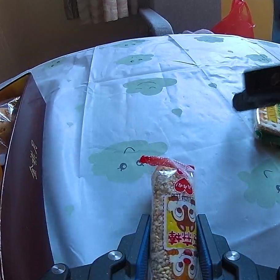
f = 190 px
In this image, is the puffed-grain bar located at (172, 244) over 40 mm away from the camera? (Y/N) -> Y
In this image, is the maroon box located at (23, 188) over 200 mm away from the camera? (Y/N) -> N
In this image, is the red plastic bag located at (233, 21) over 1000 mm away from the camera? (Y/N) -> N
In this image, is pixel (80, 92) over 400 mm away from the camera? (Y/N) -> N
